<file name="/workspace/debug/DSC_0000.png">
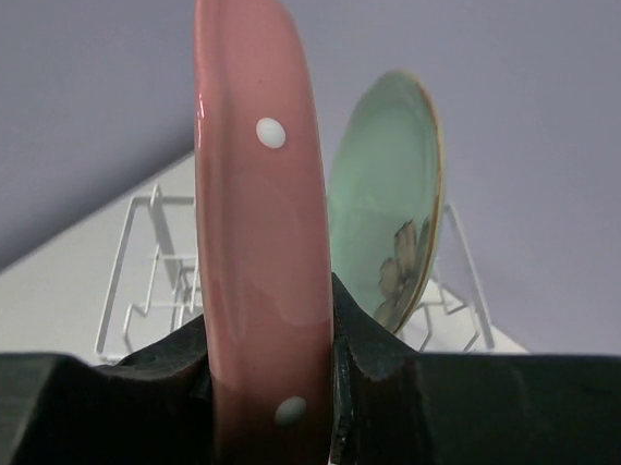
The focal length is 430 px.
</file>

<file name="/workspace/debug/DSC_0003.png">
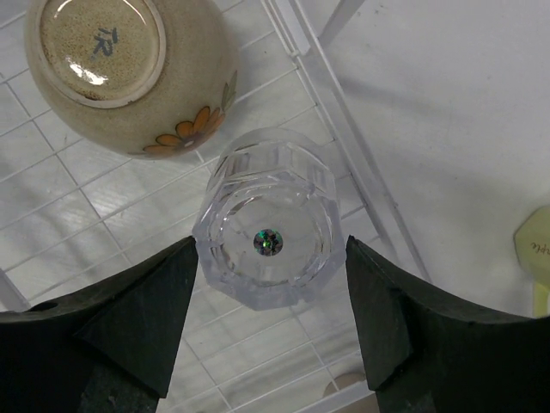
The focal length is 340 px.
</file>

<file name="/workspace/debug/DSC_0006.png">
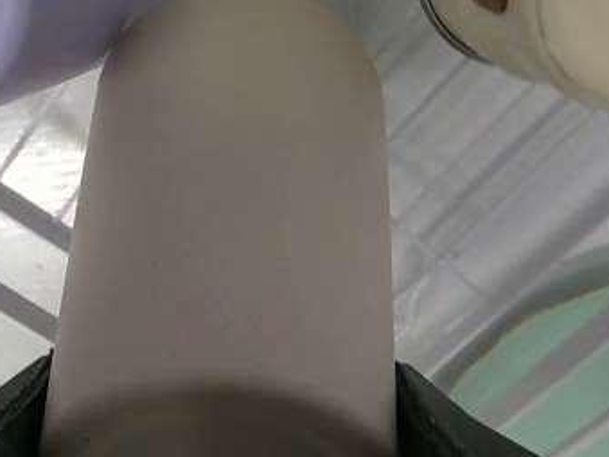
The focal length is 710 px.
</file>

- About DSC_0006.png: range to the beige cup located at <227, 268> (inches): 4.5
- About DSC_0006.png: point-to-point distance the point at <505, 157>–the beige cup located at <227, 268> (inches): 9.3
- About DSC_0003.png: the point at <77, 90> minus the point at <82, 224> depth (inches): -5.0
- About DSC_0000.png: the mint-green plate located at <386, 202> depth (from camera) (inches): 12.0
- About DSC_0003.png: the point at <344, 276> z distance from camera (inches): 11.8
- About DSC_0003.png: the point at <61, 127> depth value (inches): 10.3
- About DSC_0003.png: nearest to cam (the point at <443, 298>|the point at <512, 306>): point at <443, 298>
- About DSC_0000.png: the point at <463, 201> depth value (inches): 20.8
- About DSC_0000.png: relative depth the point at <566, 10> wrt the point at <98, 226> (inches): -12.4
